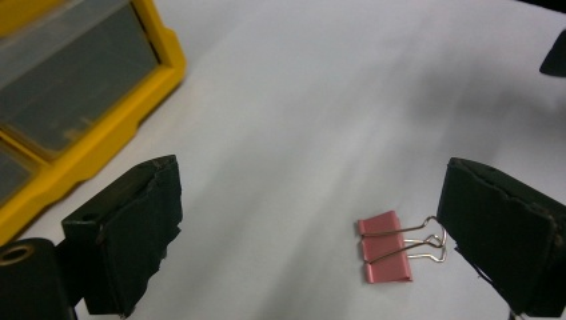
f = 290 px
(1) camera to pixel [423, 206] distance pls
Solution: Estimated at 21.3 centimeters.
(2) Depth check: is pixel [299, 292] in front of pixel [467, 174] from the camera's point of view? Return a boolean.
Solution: false
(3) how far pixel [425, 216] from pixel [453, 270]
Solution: Estimated: 3.8 centimeters.
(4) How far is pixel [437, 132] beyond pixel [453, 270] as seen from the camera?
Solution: Pixel [437, 132] is 5.4 centimeters farther back.
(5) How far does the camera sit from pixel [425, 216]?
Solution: 20.9 centimeters or so.
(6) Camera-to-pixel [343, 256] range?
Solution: It's about 19.6 centimeters away.
